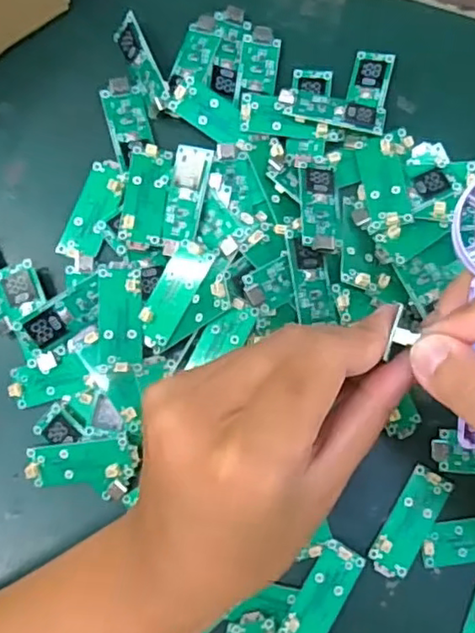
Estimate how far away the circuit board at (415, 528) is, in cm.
28.3
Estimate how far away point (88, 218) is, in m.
0.29
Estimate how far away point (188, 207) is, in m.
0.28
